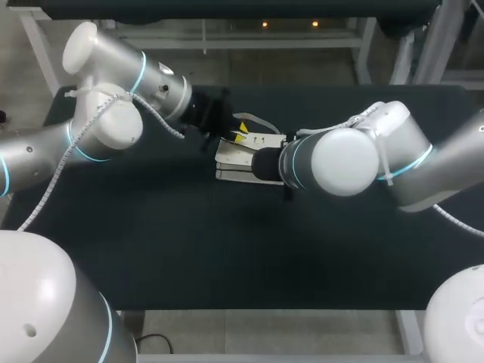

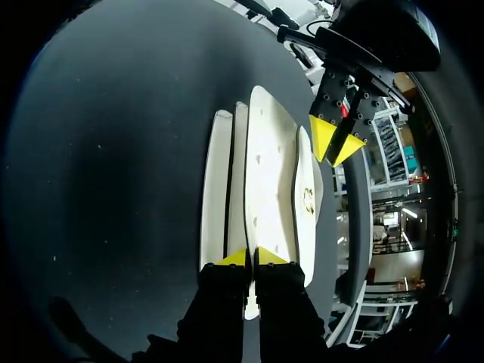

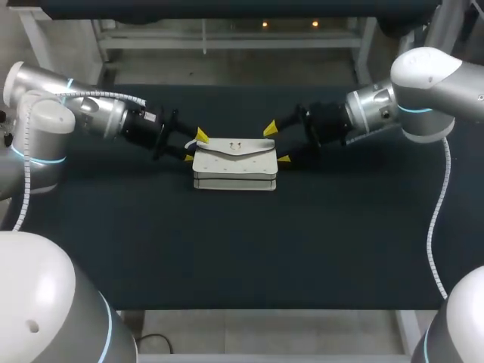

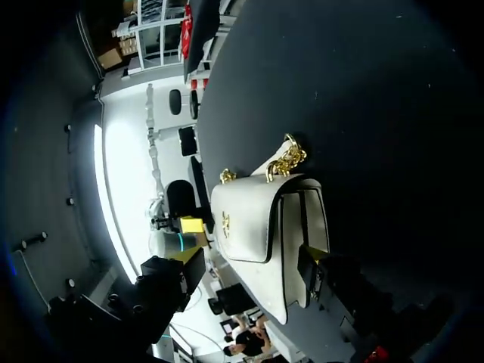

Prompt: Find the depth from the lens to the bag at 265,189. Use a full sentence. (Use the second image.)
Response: The bag at 265,189 lies at roughly 12 cm from the camera.

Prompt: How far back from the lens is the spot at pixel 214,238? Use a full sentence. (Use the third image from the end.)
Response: The picture puts the spot at pixel 214,238 at a depth of 13 cm.

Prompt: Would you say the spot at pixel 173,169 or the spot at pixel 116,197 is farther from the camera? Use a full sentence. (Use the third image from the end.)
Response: Measured from the camera, the farther of the spot at pixel 173,169 and the spot at pixel 116,197 is the spot at pixel 173,169.

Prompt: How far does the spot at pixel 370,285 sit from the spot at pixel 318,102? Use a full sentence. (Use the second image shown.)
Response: Measured point to point, the spot at pixel 318,102 and the spot at pixel 370,285 are 299 cm apart.

